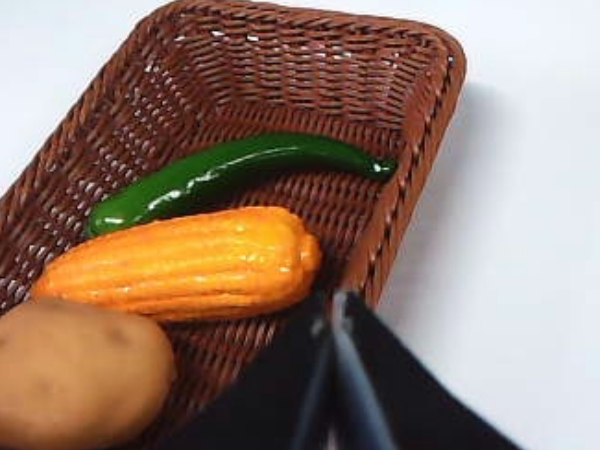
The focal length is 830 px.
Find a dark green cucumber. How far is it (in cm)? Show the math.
Location: (211, 174)
Opposite edges: (104, 199), (361, 149)
Apparent span = √((361 − 104)² + (199 − 149)²) = 262 px
Actual span ≈ 13.4 cm
Depth = focal length × actual span / apparent span = 830 × 13.4 / 262 = 42.5 cm
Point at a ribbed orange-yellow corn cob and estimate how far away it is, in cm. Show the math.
Location: (235, 262)
Opposite edges: (34, 293), (320, 249)
Apparent span = √((320 − 34)² + (293 − 249)²) = 289 px
Actual span ≈ 13.1 cm
Depth = focal length × actual span / apparent span = 830 × 13.1 / 289 = 37.6 cm
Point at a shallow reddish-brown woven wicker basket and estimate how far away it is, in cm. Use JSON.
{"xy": [211, 72], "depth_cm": 49.8}
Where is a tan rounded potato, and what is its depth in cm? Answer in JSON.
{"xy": [58, 378], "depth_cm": 32.2}
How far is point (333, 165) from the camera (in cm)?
43.9
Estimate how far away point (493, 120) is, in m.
0.484
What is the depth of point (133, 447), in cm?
35.4
